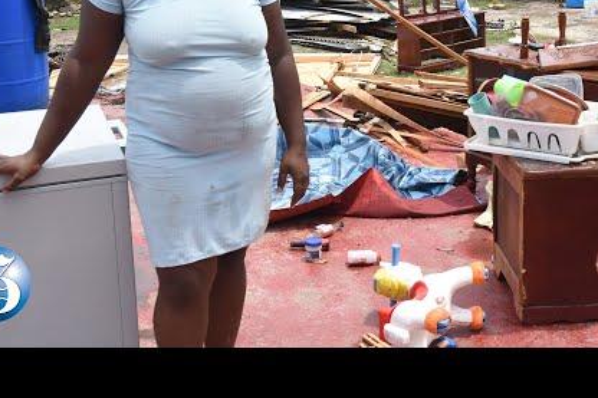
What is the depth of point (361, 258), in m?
4.848
